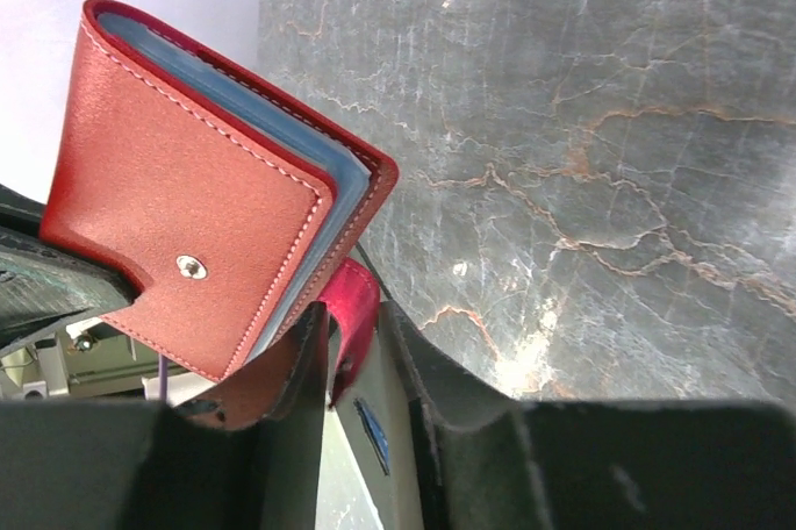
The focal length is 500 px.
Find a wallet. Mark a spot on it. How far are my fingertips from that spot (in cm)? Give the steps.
Where the fingertips would meet: at (353, 310), depth ~ 14.9 cm
Wallet: at (217, 195), depth ~ 12.2 cm
Forward = object depth - fingertip depth = 12.2 - 14.9 = -2.7 cm
Right of the fingertips ~ -3.3 cm
Down from the fingertips ~ -3.1 cm
Total distance = sqrt(forward**2 + right**2 + down**2) = sqrt((-2.7)**2 + (-3.3)**2 + (-3.1)**2) = 5.3 cm
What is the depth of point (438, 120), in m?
0.238
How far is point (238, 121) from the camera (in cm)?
11.0
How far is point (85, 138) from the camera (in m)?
0.123
